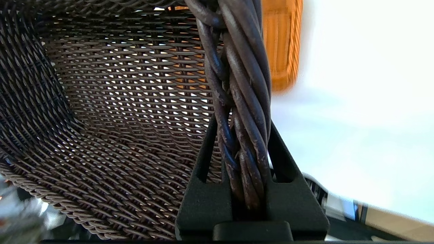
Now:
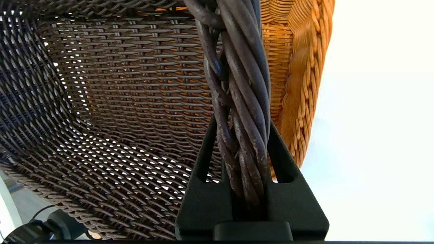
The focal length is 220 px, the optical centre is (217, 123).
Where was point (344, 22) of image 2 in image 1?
[325, 15]
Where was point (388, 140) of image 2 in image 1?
[365, 87]
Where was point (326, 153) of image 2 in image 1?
[325, 104]
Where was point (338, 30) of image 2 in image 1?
[322, 21]
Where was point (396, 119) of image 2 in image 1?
[368, 71]
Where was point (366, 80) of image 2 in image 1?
[344, 49]
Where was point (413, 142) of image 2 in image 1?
[382, 85]
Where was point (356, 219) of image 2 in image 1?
[353, 151]
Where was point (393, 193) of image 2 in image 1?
[375, 125]
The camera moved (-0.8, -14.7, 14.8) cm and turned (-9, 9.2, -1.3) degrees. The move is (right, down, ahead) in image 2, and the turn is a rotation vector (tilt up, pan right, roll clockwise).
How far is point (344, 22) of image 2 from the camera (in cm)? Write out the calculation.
Same point in image 1: (325, 15)
Lens distortion: small
Corrected for the turn = (325, 15) rotated by (9, -9.2, 1.3) degrees = (294, -20)
Parallax in x = 294 − 344 = -50 px
Pixels from centre = 294 − 217 = 77 px
Depth = (focal length × move right − pixels from centre × move ahead) / parallax = (220 × (-0.8) − 77 × 14.8) / (-50) = (-176 − 1139.6) / (-50) = -1315.6 / (-50) = 26.3 cm
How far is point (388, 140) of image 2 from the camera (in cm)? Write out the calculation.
Same point in image 1: (365, 87)
Lens distortion: small
Corrected for the turn = (365, 87) rotated by (9, -9.2, 1.3) degrees = (324, 58)
Parallax in y = 58 − 140 = -82 px
Pixels from centre = 58 − 123 = -65 px
Depth = (focal length × move down − pixels from centre × move ahead) / parallax = (220 × (-14.7) − (-65) × 14.8) / (-82) = (-3234 − (-962)) / (-82) = -2272 / (-82) = 27.7 cm
